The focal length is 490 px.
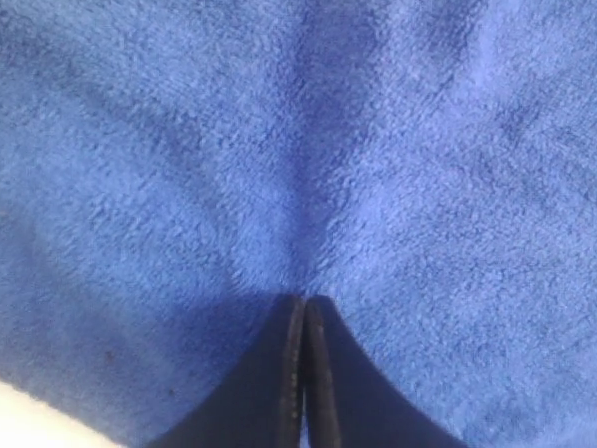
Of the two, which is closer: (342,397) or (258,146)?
(342,397)

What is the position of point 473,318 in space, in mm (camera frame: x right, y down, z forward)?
(44, 24, 125)

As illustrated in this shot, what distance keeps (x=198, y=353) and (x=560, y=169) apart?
0.098 meters

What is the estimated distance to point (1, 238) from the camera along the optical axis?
111mm

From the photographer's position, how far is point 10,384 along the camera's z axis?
0.382ft

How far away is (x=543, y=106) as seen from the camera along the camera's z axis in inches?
4.54

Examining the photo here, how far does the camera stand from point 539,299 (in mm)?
127

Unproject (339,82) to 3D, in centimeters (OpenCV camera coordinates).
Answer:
(0.9, -3.2, 10.9)

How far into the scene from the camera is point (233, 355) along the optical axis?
12.1 centimetres

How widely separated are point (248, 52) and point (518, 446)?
121 mm

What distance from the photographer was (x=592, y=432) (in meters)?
0.133

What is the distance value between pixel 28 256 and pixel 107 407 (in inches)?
1.58

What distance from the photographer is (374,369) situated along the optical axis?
86 millimetres

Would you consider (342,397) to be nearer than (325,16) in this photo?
Yes

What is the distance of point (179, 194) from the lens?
0.112 meters

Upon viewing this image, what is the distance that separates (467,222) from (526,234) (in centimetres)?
1.5

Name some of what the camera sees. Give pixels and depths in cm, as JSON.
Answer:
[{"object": "towel", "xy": [433, 134], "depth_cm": 11.4}]
